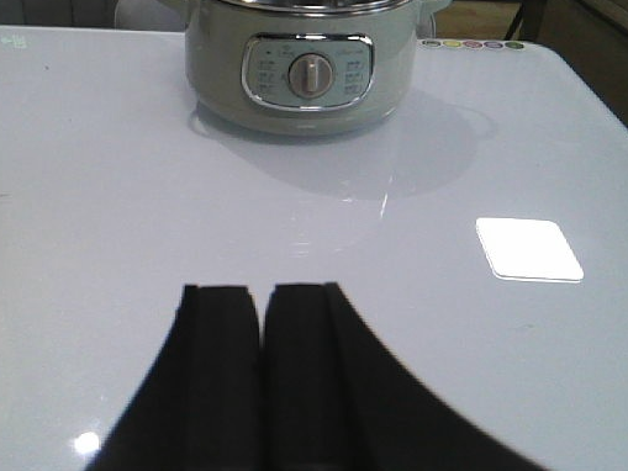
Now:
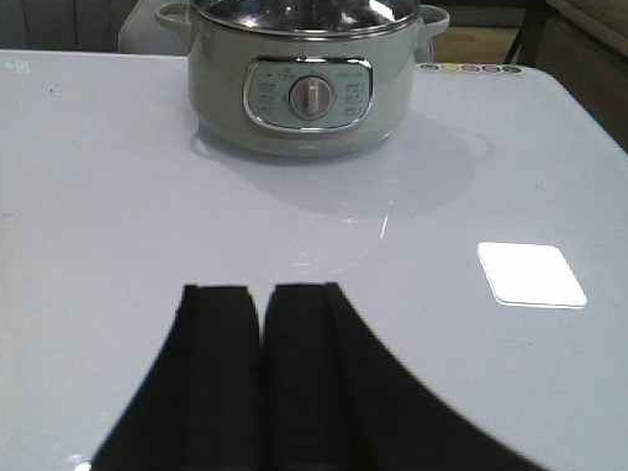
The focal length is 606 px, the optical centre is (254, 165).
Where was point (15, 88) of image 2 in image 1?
[10, 65]
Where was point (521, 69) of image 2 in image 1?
[523, 45]
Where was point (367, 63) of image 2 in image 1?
[368, 40]
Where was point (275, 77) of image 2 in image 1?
[274, 54]
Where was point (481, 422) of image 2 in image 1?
[481, 403]
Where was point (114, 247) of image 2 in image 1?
[111, 227]
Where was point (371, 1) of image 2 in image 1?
out of view
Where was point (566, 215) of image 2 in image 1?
[568, 194]
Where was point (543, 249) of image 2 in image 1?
[542, 224]
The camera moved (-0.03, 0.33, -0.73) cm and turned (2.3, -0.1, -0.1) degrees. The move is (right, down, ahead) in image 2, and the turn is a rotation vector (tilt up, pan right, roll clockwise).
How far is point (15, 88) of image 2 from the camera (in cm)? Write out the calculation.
Match in image 1: (10, 65)
Lens distortion: small
With the camera's turn undone = (10, 65) rotated by (-2.3, 0.1, 0.1) degrees = (13, 89)
Parallax in x = 13 − 15 = -2 px, too small to triangulate
Depth by eye ≈ 76.4 cm
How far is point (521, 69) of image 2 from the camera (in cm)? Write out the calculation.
Match in image 1: (523, 45)
Lens distortion: small
With the camera's turn undone = (523, 45) rotated by (-2.3, 0.1, 0.1) degrees = (523, 70)
Parallax in x = 523 − 521 = 2 px, too small to triangulate
Depth by eye ≈ 85.0 cm
